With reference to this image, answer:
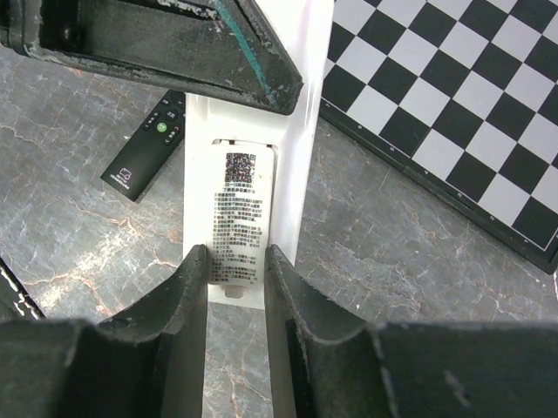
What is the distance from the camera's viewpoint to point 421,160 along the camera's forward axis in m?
0.355

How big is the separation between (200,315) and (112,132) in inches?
11.78

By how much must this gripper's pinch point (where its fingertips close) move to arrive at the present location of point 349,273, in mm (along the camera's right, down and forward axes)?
(80, 43, 206)

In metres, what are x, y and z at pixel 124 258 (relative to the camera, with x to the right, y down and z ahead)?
(-0.142, 0.045, 0.334)

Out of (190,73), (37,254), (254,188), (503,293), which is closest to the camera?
(190,73)

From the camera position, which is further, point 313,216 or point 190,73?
point 313,216

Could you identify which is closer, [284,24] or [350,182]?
[284,24]

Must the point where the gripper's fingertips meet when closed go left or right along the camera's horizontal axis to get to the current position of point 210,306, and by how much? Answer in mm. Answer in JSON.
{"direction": "left", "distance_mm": 46}

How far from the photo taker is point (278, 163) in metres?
0.136

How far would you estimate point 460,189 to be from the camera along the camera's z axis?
0.355 m

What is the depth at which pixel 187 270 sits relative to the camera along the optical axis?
110 mm

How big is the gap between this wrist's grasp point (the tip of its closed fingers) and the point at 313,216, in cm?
21.5

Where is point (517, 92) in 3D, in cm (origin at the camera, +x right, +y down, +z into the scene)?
(22.2, -10.9, 37.4)

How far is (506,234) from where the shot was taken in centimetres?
35.4

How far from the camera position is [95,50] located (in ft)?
0.379

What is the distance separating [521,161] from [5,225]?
0.480 m

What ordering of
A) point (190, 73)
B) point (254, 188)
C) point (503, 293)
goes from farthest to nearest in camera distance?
point (503, 293), point (254, 188), point (190, 73)

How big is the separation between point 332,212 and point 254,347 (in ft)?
0.468

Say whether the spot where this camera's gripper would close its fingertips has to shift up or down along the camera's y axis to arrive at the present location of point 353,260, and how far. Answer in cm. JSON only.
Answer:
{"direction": "down", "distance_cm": 3.1}

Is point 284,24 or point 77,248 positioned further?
point 77,248

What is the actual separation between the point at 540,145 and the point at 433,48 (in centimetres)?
13.3

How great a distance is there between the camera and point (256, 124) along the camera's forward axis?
13.0 cm

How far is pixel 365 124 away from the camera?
35.4 cm

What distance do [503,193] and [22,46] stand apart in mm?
378

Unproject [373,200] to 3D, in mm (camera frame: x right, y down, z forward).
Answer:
(88, -8, 367)

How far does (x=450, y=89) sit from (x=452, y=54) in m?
0.035

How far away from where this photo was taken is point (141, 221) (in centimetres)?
34.0
